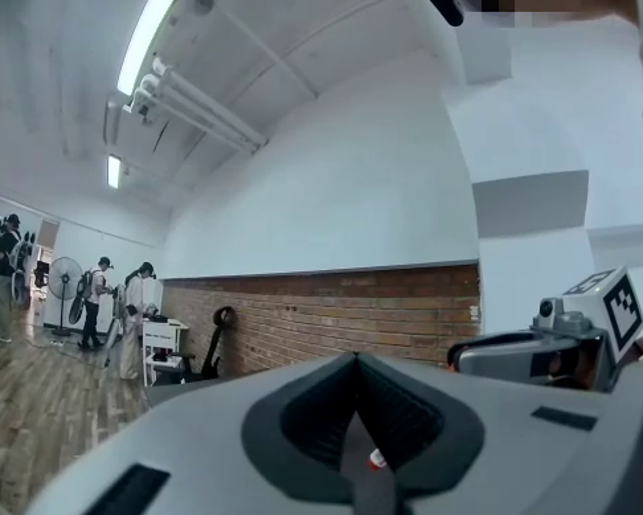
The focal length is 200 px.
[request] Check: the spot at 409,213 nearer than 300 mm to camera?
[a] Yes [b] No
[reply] b
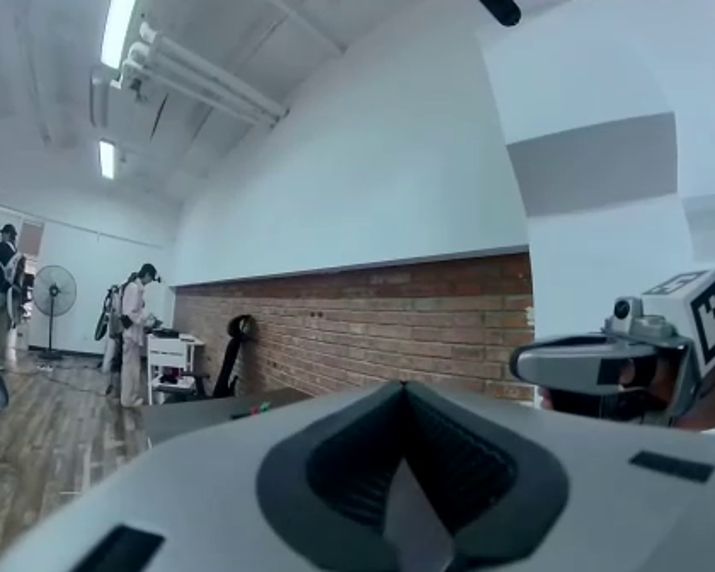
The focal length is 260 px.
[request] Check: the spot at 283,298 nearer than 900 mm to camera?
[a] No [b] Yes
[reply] a
